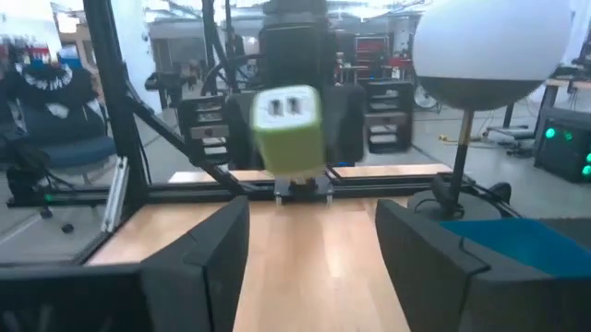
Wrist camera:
Question: Looking at this picture, how long is the green charger at 286,109? A rough figure will do.
Answer: about 5 cm

Question: Estimate the green charger at 286,109's real width, not how big it looks in the image. A rough figure will do.
Answer: about 3 cm

Question: How far does the green charger at 286,109 lie from the point of view of this shot? A rough figure will do.
Answer: about 15 cm

